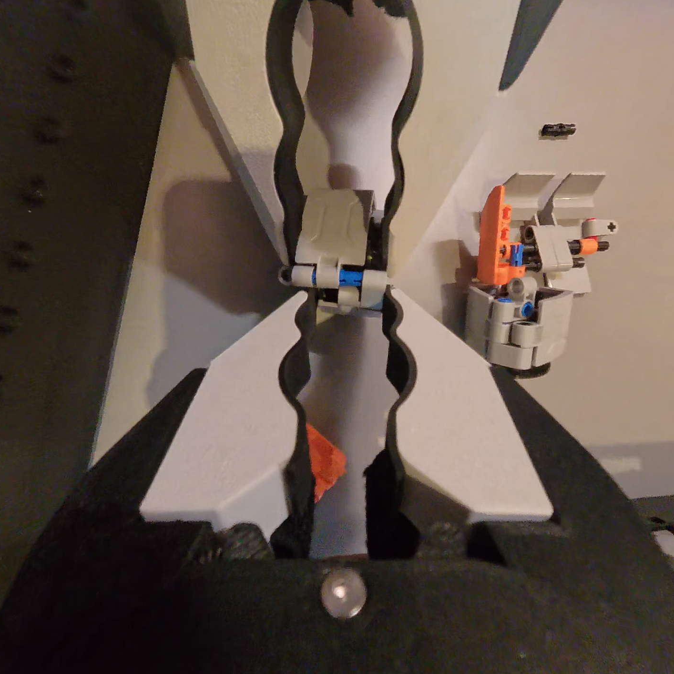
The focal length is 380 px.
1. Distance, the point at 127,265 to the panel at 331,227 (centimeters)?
about 8.2 cm
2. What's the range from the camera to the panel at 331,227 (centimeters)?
about 13.3 cm
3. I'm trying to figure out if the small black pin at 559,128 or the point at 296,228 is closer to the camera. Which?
the point at 296,228
